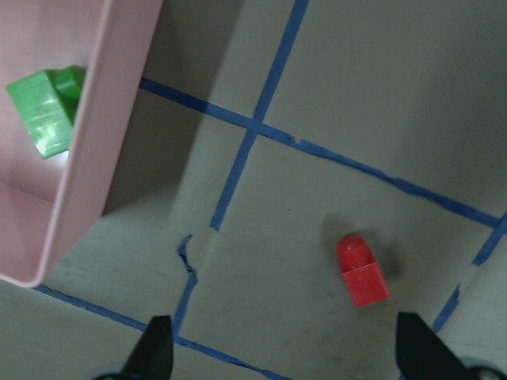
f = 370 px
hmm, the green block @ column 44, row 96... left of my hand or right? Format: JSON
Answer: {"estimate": "left"}
